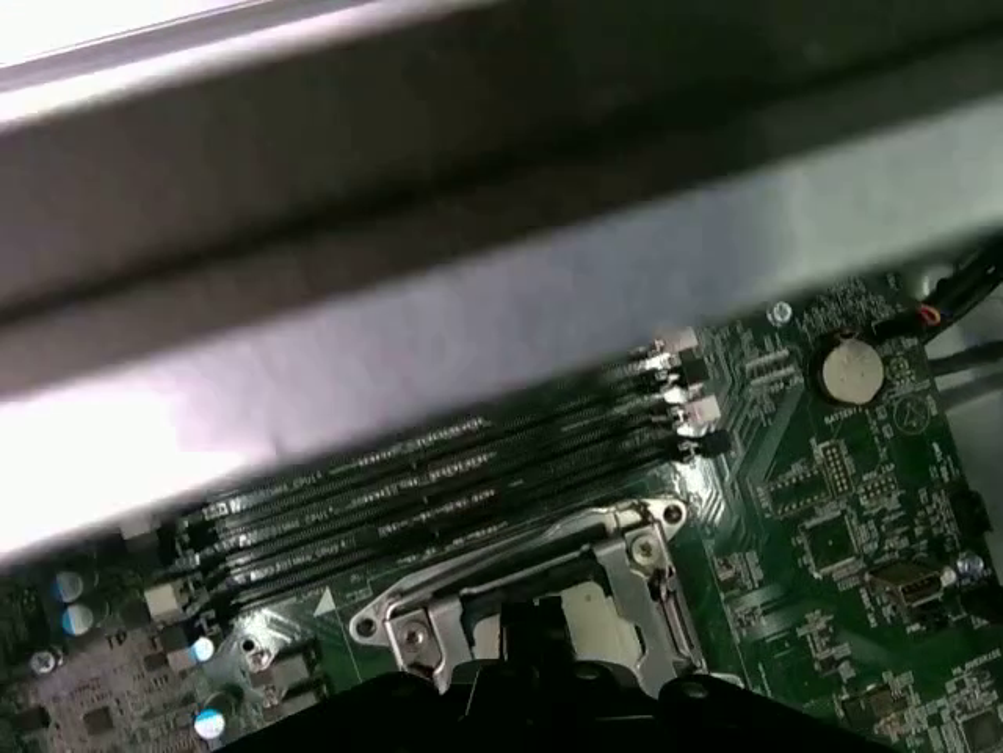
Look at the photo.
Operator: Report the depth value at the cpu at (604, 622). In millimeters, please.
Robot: 174 mm
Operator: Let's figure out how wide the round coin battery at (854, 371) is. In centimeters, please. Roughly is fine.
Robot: 2 cm
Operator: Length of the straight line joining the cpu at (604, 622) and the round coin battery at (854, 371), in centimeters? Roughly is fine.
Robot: 11 cm
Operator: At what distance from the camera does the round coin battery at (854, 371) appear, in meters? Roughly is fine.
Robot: 0.19 m
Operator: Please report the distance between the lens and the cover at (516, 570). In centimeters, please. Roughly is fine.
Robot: 18 cm
